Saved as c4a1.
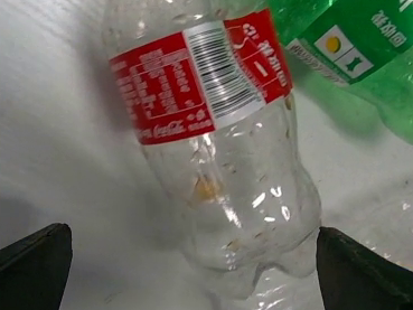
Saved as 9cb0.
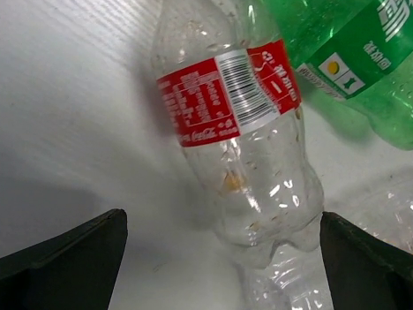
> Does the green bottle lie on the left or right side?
Right.
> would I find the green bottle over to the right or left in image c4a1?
Right.
